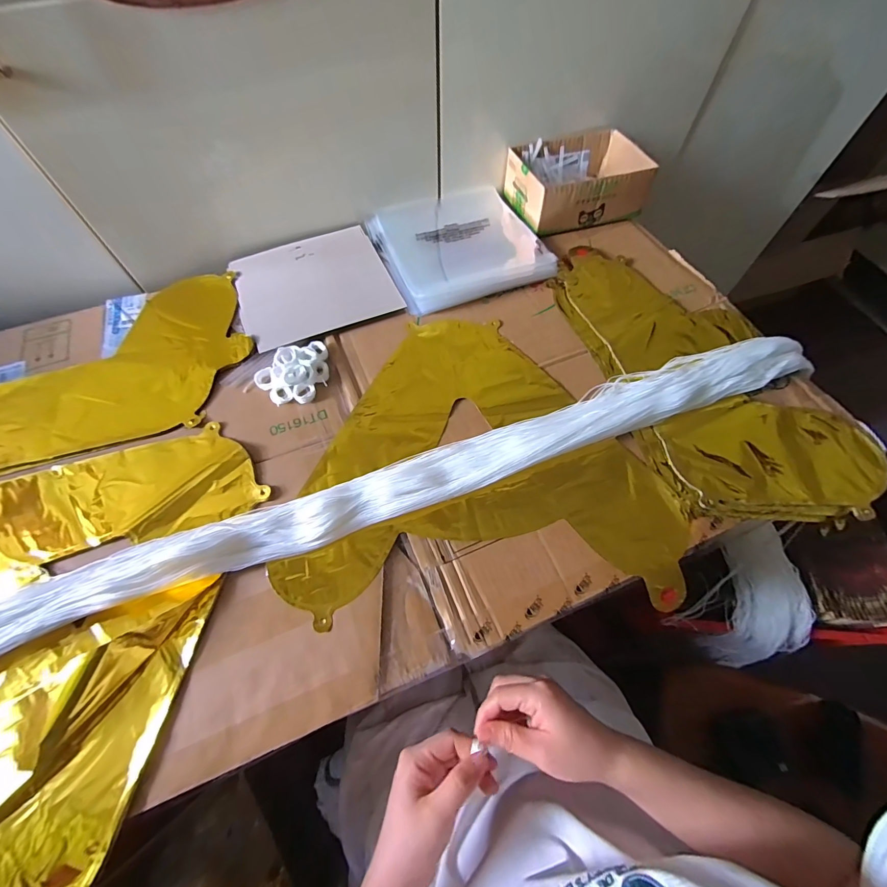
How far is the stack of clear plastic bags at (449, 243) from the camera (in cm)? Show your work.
Endpoints: (364, 223), (556, 272)
Real size ≈ 28.7 cm
Size in pixels = √((556 − 364)² + (272 − 223)²) = 198 px
Focal length ≈ 400 px
Distance = focal length × real size / size in pixels = 400 × 28.7 / 198 = 58.0 cm
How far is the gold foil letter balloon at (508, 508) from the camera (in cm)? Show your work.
Endpoints: (266, 568), (680, 568)
Real size ≈ 44.6 cm
Size in pixels = 680 − 266 = 414 px
Distance = focal length × real size / size in pixels = 400 × 44.6 / 414 = 43.1 cm
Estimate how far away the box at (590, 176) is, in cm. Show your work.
Endpoints: (503, 195), (658, 165)
Real size ≈ 24.3 cm
Size in pixels = √((658 − 503)² + (195 − 165)²) = 158 px
Distance = focal length × real size / size in pixels = 400 × 24.3 / 158 = 61.5 cm
